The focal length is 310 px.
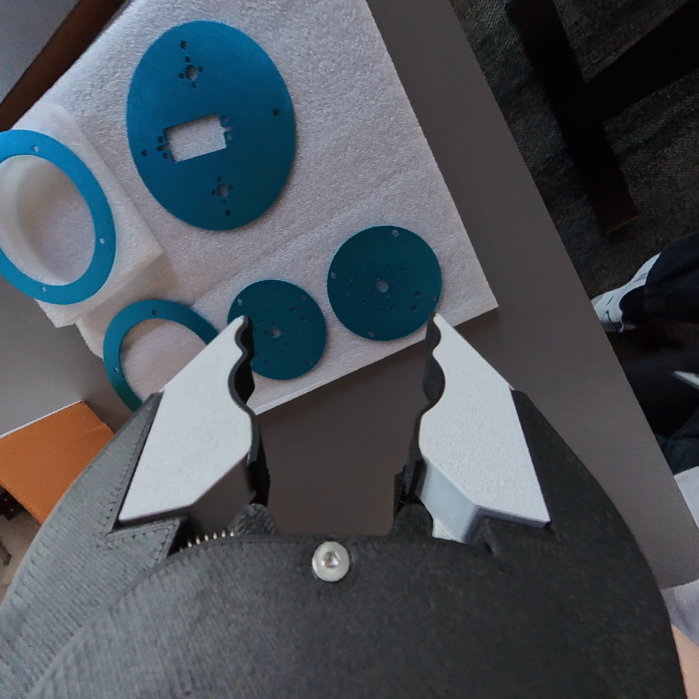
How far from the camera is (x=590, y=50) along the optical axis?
68.9 centimetres

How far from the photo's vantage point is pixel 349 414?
0.260 m

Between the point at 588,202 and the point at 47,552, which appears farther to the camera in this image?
the point at 588,202

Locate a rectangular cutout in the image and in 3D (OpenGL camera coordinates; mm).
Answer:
[210,124], at (-93, 151, -203)

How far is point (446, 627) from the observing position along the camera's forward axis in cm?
4.5

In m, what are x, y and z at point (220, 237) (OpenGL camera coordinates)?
(-0.095, 0.083, -0.226)

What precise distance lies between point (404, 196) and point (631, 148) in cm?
90.5

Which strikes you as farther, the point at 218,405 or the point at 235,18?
the point at 235,18

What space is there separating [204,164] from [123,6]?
0.337ft

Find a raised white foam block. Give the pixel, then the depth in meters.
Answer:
(98, 163), 0.215 meters

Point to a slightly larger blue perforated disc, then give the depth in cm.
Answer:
(384, 283), 22.1 cm

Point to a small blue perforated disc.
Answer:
[287, 330]

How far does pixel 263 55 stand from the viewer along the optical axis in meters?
0.187

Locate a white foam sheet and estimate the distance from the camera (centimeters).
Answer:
(355, 104), 19.1 centimeters

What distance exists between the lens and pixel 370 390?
0.251m

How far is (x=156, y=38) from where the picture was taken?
0.628ft

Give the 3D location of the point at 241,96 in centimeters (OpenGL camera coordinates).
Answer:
(-6.9, 16.2, -19.5)

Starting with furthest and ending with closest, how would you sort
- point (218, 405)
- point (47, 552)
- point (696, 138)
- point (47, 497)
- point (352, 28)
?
point (696, 138), point (47, 497), point (352, 28), point (218, 405), point (47, 552)

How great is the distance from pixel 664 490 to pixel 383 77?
0.351m

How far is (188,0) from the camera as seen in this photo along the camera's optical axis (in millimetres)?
184

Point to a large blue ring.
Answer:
(40, 217)

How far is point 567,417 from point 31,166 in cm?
43.9

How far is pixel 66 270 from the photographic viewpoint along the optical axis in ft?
0.816
